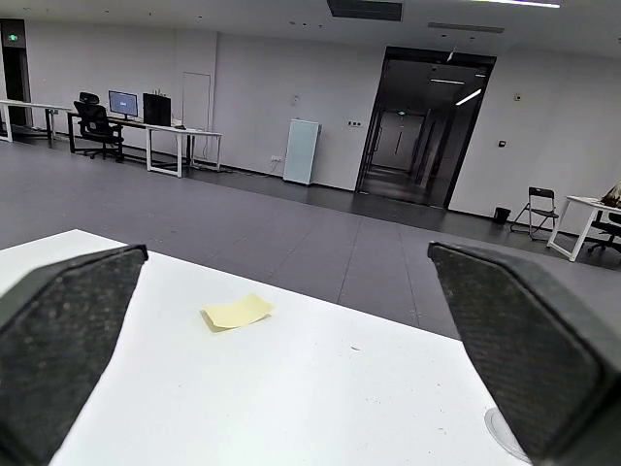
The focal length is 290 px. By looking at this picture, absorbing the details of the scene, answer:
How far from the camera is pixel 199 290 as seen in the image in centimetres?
49.5

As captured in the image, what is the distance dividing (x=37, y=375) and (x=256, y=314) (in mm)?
402

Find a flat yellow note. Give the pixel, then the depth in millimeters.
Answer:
[239,312], 450 millimeters

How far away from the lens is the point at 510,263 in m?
0.070

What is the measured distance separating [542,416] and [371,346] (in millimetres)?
396

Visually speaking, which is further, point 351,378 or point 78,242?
point 78,242

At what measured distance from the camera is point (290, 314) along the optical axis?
0.477 meters

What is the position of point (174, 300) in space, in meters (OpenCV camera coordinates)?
(-0.202, 0.091, 0.455)

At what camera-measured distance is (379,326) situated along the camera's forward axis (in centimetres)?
49.0

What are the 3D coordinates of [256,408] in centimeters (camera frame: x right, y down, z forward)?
(-5.0, 17.4, 30.7)

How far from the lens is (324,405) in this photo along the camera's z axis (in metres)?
0.324

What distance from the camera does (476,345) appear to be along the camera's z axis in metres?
0.079

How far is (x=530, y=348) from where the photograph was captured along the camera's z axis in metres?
0.063

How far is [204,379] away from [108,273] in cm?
29.4

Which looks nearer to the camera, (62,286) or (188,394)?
(62,286)

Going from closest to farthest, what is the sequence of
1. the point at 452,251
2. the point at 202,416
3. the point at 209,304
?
the point at 452,251 → the point at 202,416 → the point at 209,304

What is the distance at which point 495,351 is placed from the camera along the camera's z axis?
0.238 ft

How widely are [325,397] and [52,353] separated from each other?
320mm
